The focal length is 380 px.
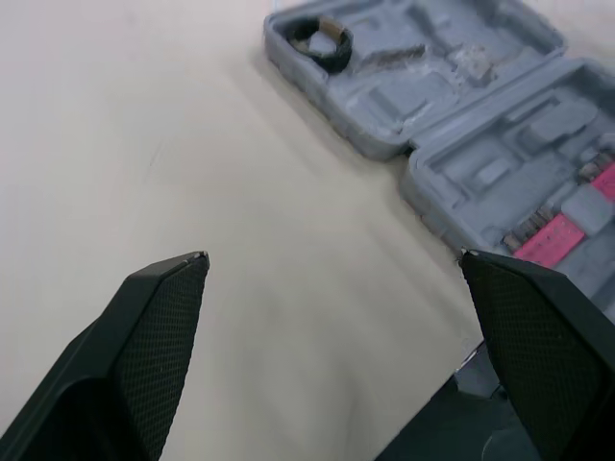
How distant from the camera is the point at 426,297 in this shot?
174mm

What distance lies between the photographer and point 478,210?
0.637ft

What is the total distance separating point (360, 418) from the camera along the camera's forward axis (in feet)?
0.482

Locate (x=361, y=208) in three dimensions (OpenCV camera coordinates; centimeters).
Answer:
(3.0, -1.2, 19.4)

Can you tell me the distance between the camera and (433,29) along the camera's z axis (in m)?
0.260

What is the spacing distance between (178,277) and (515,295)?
0.071 metres

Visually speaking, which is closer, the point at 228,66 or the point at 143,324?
the point at 143,324

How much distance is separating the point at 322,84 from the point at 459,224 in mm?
107

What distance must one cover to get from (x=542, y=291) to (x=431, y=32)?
9.76 inches

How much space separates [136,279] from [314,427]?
102 millimetres

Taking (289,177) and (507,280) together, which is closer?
(507,280)

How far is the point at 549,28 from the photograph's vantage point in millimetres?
271

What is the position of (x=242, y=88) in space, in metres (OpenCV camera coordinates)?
(-0.037, -0.086, 0.227)

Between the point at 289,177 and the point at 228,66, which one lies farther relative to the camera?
the point at 228,66

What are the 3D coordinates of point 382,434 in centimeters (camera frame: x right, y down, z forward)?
(3.1, 7.9, 14.5)

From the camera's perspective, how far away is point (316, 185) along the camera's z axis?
0.648 feet

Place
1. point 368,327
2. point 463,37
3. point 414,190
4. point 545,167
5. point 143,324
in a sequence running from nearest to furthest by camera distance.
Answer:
point 143,324 < point 368,327 < point 414,190 < point 545,167 < point 463,37

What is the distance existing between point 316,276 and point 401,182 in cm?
6.9

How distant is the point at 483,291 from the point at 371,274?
0.281ft

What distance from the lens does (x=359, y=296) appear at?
0.170m

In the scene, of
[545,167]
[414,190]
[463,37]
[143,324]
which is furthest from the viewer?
[463,37]

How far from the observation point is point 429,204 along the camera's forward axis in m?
0.181

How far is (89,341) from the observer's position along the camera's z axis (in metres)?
0.060
